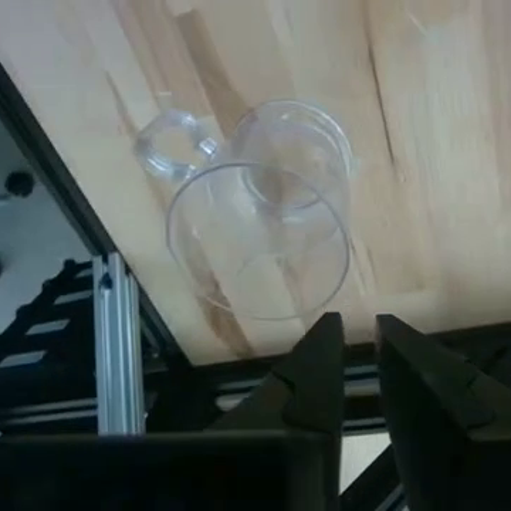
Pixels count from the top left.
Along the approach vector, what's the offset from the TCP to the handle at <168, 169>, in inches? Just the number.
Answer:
6.0
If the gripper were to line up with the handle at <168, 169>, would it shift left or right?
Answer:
left
